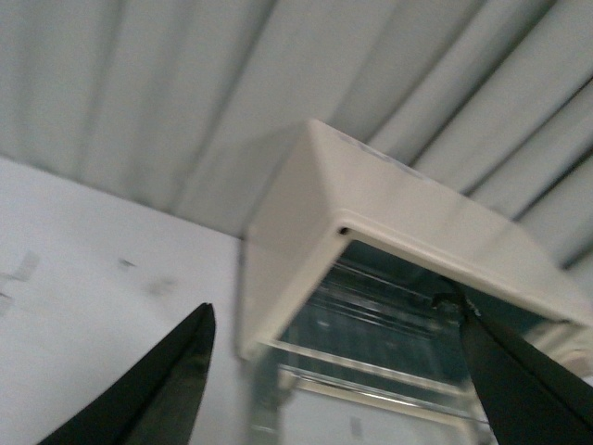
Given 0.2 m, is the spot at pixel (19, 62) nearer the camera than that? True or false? false
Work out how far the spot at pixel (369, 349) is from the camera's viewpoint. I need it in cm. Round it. 42 cm
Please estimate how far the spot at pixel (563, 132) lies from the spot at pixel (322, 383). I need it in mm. 404 mm
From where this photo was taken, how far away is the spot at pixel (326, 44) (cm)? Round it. 37 cm
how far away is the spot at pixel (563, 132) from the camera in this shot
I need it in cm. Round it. 44 cm
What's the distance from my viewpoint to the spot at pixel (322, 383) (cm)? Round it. 34 cm
